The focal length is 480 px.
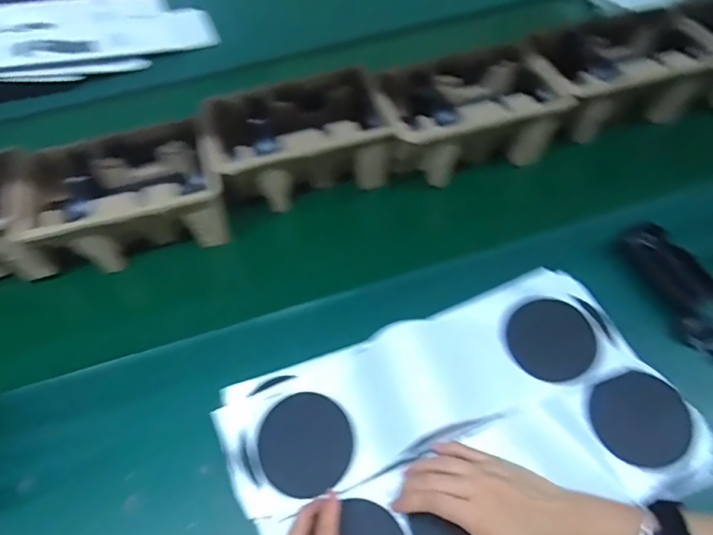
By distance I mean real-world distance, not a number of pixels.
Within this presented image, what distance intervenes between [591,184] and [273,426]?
68.6 centimetres

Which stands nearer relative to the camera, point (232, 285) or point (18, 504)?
point (18, 504)

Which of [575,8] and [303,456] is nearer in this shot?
[303,456]

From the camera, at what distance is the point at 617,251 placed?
0.576 metres

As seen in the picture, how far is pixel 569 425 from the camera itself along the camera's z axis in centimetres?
47.0

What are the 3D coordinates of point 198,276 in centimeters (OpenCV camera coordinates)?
(-22.1, 1.2, 66.3)

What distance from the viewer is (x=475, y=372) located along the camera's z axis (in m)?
0.486

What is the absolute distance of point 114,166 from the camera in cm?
57.7

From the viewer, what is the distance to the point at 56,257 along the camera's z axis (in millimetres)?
584

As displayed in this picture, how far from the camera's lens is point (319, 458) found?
45.6 centimetres

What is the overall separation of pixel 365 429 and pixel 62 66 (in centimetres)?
80.9

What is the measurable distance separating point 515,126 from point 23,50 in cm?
81.3

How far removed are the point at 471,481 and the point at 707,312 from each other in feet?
1.121

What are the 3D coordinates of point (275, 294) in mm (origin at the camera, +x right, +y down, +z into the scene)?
(-115, 38, 677)

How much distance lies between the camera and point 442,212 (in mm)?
698

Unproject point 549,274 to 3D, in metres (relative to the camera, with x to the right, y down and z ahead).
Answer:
(0.219, 0.008, 0.566)

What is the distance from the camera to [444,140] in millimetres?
597

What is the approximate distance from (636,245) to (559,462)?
0.284m

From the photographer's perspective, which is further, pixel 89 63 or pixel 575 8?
pixel 575 8

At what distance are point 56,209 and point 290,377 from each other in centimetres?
33.0

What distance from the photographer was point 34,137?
88.5 cm

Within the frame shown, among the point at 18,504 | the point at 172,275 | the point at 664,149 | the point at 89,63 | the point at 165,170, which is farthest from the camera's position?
the point at 89,63

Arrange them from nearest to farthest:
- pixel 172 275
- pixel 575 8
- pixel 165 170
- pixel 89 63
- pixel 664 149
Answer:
pixel 165 170 < pixel 172 275 < pixel 664 149 < pixel 89 63 < pixel 575 8
